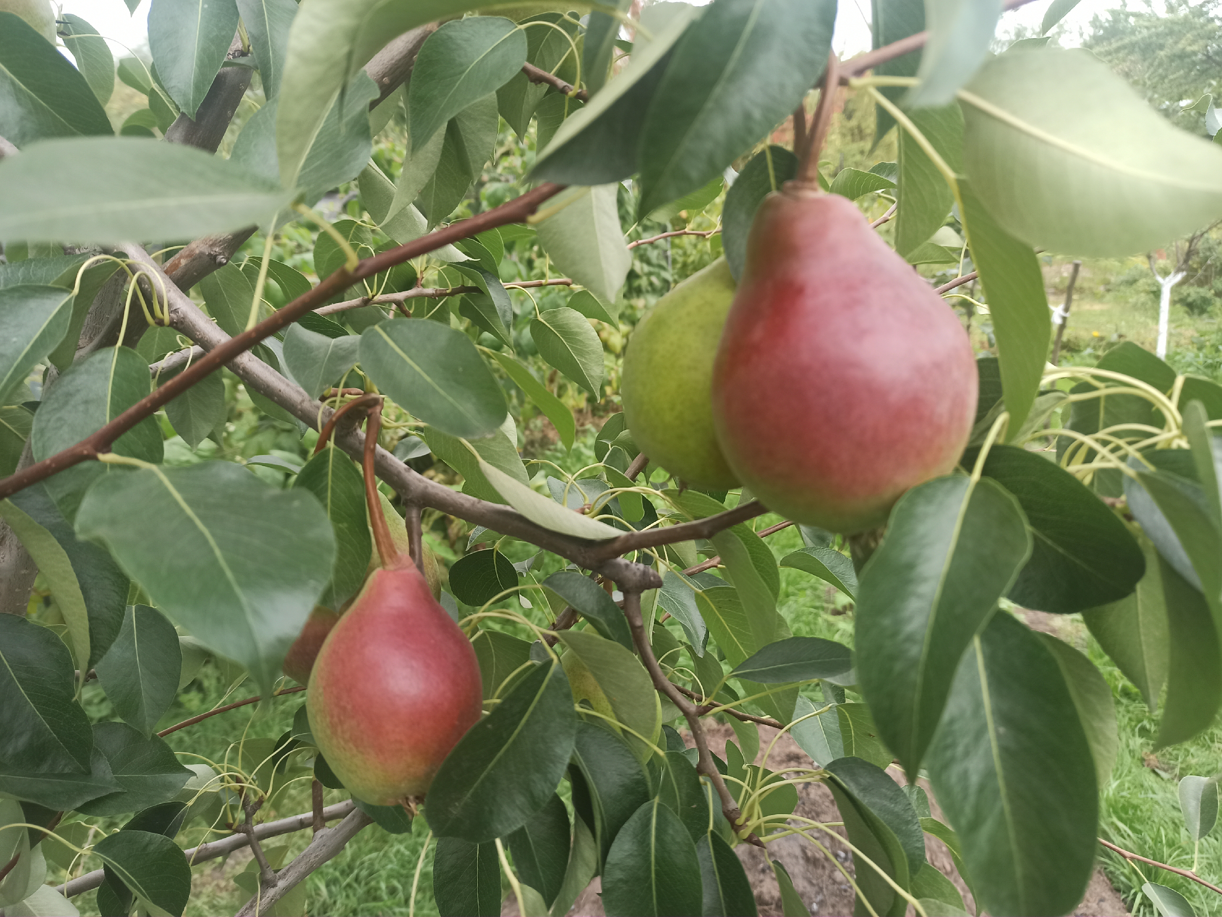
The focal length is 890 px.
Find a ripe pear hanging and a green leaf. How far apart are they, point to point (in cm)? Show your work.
Ripe pear hanging: at (391, 675), depth ≈ 31.2 cm
Green leaf: at (932, 600), depth ≈ 21.4 cm
Gap across the image ≈ 15.9 cm
Depth gap = 31.2 − 21.4 = 9.8 cm
Total distance = √(gap across the image² + depth gap²) = √(15.9² + 9.8²) = 18.7 cm
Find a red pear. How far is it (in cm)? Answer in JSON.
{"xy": [837, 368], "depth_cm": 22.4}
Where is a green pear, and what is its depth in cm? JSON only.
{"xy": [681, 378], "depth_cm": 27.8}
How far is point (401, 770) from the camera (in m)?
0.313
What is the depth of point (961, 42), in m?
0.191
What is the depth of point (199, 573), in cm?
23.4
